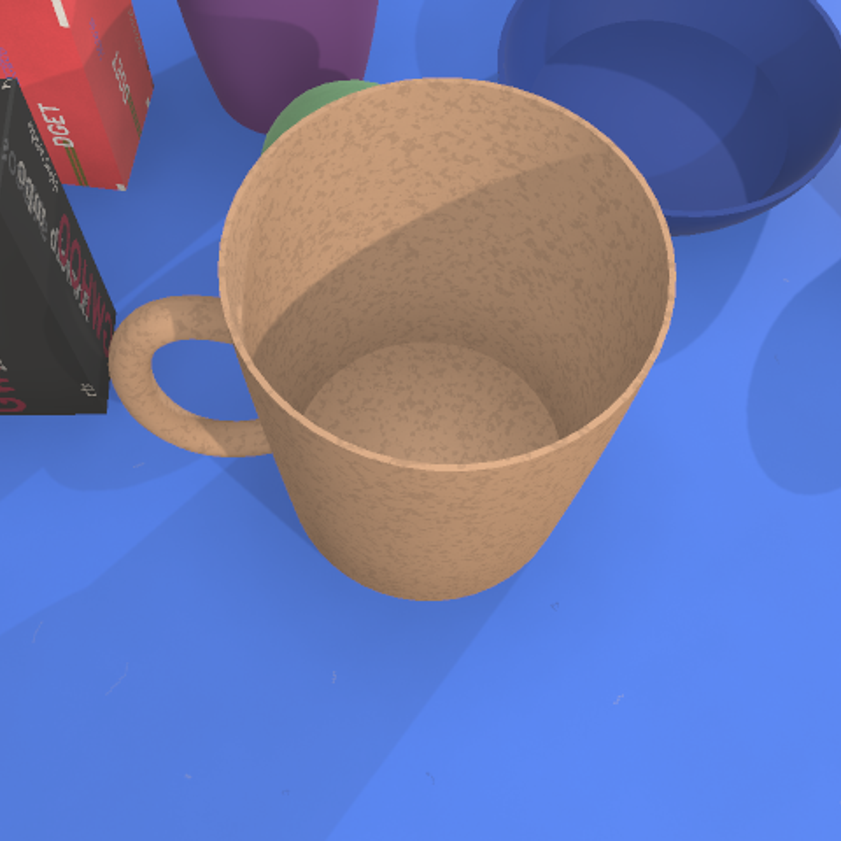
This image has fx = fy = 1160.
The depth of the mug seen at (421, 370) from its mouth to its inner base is 11 centimeters.
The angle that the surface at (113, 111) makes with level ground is 90°.
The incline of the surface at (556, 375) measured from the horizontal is 86°.
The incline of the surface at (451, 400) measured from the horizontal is 0°.
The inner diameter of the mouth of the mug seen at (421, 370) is 9 centimeters.
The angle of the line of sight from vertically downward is 24°.
